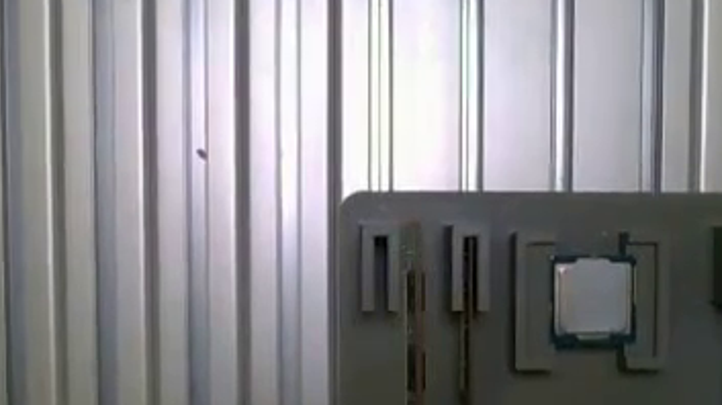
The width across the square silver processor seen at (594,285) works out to 3.3 centimetres.
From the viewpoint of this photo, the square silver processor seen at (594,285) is 33.3 centimetres away.
